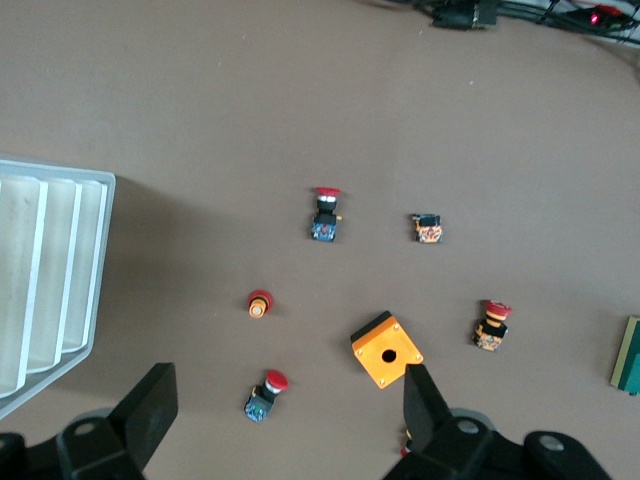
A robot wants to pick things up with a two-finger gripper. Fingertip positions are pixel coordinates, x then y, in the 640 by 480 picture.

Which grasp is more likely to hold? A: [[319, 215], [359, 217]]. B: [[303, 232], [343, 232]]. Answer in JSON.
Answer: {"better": "B", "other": "finger_hits_object"}

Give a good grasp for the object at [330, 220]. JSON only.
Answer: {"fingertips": [[307, 213], [341, 215]]}

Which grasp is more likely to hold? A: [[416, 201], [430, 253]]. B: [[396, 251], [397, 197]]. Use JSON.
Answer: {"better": "A", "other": "misses"}

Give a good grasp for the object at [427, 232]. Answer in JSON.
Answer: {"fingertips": [[421, 253], [428, 201]]}

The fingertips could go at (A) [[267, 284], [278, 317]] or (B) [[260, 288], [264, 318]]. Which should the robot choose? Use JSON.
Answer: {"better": "B", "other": "slips"}

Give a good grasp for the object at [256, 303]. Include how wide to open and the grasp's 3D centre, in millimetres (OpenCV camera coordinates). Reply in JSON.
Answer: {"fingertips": [[255, 286], [264, 320]], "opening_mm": 55, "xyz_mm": [-96, 91, 595]}

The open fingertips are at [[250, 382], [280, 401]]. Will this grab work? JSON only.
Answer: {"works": true}

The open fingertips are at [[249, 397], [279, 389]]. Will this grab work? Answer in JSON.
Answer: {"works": false, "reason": "too_narrow"}

